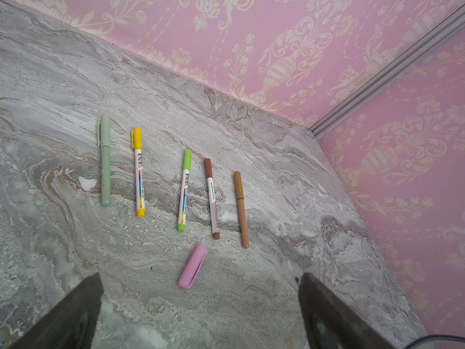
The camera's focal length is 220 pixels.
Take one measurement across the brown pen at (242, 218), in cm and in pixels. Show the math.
True size ≈ 13.7 cm
Edge pixels: (237, 171), (246, 248)
Size in pixels = √((246 - 237)² + (248 - 171)²) = 78 px
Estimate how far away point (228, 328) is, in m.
0.274
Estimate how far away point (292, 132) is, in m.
0.724
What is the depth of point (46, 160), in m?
0.269
